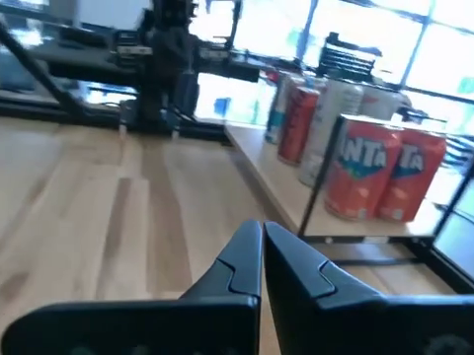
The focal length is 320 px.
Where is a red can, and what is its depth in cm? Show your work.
Position in the image: (301, 108)
Edges: (286, 161), (306, 88)
Span in pixels = √((306 − 286)² + (161 − 88)²) = 76 px
True span ≈ 12.3 cm
Depth = focal length × true span / span in pixels = 320 × 12.3 / 76 = 51.8 cm
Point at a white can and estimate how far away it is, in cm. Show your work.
Position in the image: (343, 93)
Edges: (312, 184), (347, 79)
Span in pixels = √((347 − 312)² + (184 − 79)²) = 111 px
True span ≈ 15.2 cm
Depth = focal length × true span / span in pixels = 320 × 15.2 / 111 = 43.8 cm
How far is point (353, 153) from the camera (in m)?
0.37
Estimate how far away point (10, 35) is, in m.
0.55
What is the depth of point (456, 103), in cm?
418.6
